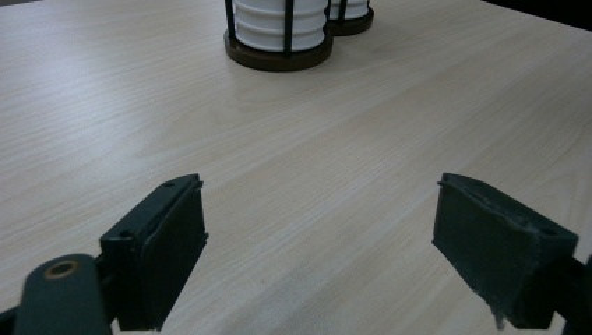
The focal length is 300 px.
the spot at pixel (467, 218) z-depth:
8.0 centimeters
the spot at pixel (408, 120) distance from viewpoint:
23.0 centimeters
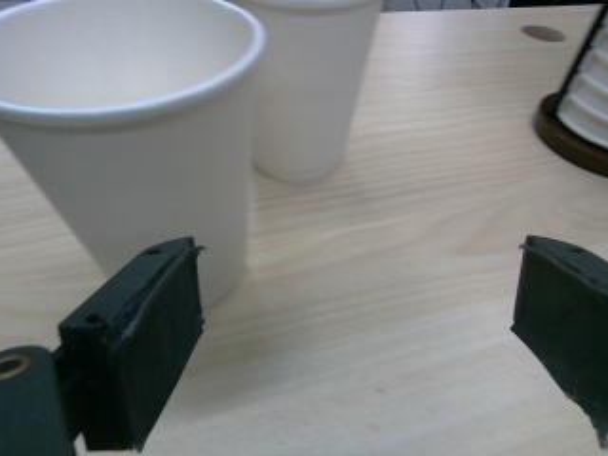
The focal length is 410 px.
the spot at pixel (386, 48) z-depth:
40.1 centimeters
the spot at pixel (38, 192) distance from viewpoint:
23.8 centimeters
